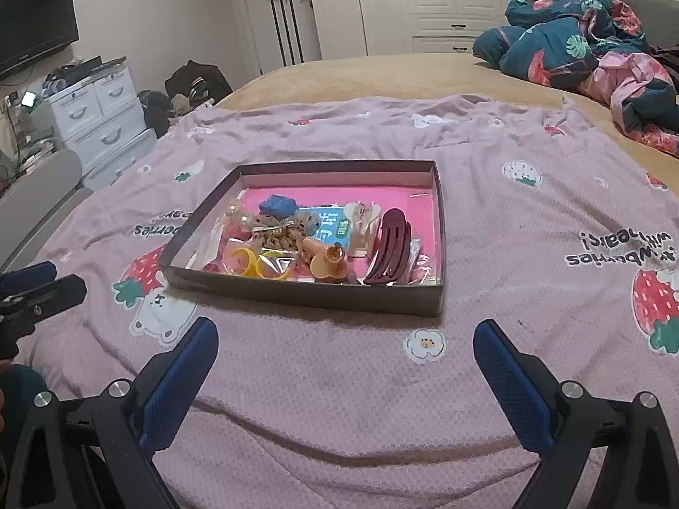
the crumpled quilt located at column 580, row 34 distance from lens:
70.1 centimetres.
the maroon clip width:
3.5 centimetres.
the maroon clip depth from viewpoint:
30.8 centimetres.
